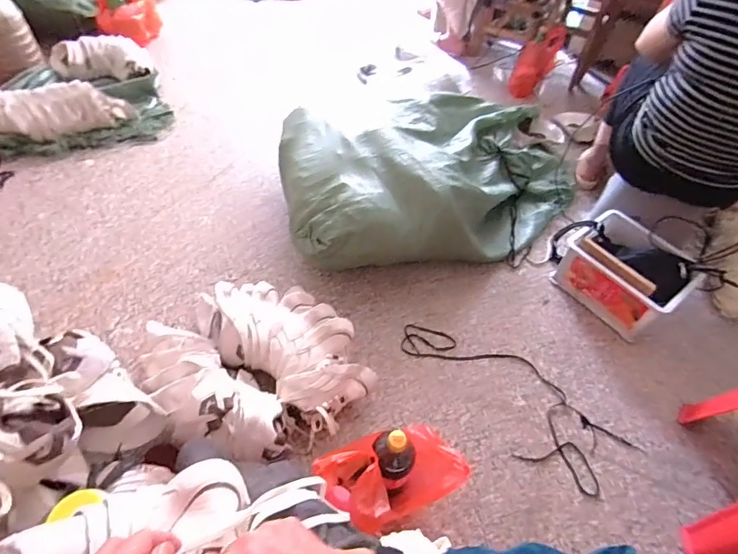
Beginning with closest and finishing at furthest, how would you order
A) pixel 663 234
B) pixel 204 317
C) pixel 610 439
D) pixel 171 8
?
pixel 610 439, pixel 204 317, pixel 663 234, pixel 171 8

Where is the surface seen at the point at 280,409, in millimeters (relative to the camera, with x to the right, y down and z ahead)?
(-172, 259, 835)

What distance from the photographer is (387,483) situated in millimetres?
696

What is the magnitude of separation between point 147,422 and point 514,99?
5.914 feet

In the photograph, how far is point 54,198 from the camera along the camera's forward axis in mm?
1253

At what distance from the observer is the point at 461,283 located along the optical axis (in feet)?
3.844

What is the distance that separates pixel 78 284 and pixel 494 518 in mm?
1101

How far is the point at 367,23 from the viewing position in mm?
2081

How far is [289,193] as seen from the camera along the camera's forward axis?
109.5 cm

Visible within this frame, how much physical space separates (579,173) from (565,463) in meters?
1.012

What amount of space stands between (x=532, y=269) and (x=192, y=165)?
1.118m

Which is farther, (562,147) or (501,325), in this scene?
(562,147)

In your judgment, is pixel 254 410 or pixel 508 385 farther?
pixel 508 385

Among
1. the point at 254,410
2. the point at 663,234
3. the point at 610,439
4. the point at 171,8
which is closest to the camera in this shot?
the point at 254,410

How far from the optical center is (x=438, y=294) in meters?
1.146

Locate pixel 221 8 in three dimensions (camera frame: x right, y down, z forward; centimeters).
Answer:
(-75.2, -137.7, 219.5)

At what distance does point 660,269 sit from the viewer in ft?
3.448

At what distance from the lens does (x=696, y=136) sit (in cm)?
98.7

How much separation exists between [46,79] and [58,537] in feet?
5.461

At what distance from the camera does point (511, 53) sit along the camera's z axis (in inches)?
76.67

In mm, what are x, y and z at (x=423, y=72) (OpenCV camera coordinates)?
(208, -770, 1591)

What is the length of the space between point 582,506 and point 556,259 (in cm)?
66.0

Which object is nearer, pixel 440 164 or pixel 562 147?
pixel 440 164
